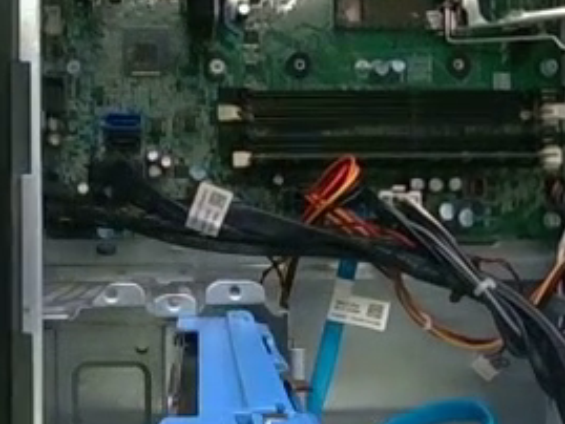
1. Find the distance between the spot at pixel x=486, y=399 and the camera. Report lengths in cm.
About 41.8 centimeters
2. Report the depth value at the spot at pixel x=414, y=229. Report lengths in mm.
About 346 millimeters
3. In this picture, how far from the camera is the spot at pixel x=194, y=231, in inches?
About 12.4 inches
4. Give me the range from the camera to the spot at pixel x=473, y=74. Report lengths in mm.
About 402 millimeters
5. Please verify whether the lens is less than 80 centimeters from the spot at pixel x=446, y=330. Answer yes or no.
Yes
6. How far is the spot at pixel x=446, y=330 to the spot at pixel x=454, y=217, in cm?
About 5.3 centimeters
